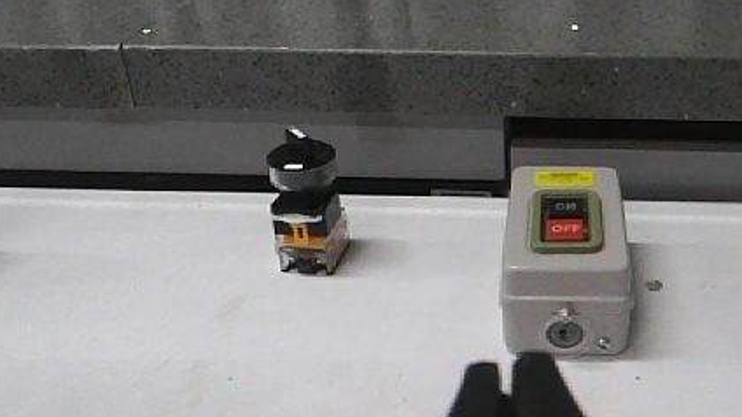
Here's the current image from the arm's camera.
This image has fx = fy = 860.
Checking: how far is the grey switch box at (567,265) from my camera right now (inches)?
About 14.9 inches
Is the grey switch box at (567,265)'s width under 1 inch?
No
